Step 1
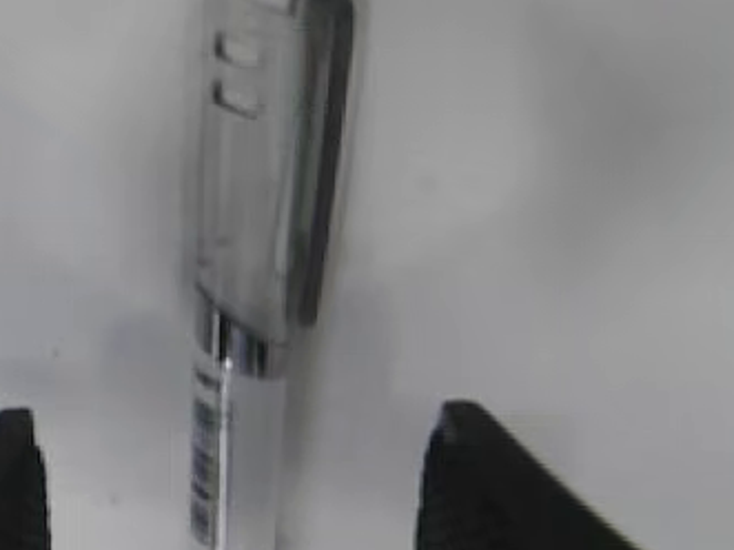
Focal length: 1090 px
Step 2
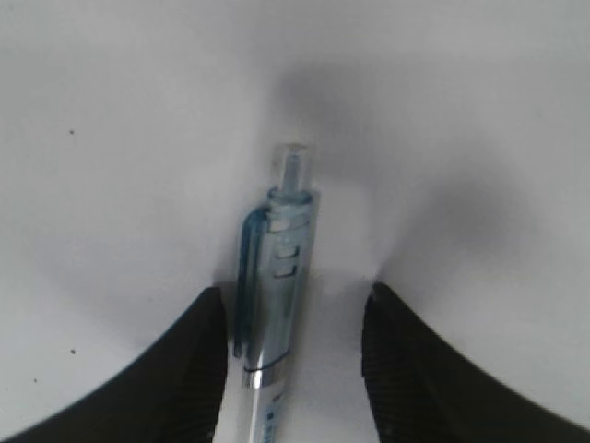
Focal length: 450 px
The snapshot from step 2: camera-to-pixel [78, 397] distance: 13.5 cm
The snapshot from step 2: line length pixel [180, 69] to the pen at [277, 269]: 5.0 cm
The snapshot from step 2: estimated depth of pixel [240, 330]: 11.6 cm
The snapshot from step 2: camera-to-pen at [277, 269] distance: 10.5 cm
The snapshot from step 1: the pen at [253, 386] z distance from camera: 13.1 cm
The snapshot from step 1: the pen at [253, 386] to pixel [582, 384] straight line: 4.2 cm
